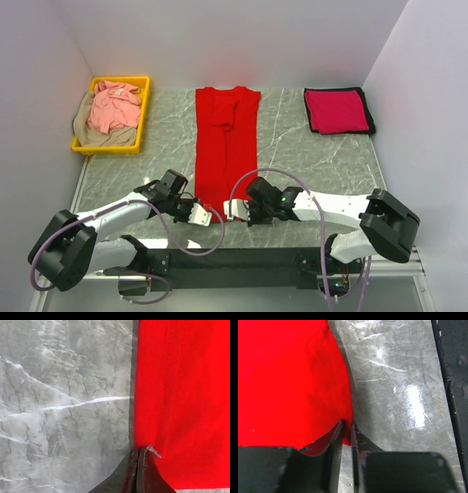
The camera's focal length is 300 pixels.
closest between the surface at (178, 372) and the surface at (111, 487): surface at (111, 487)
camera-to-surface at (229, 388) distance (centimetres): 14.0
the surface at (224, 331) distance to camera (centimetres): 13.1
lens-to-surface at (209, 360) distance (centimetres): 13.5
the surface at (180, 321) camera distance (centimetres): 13.0
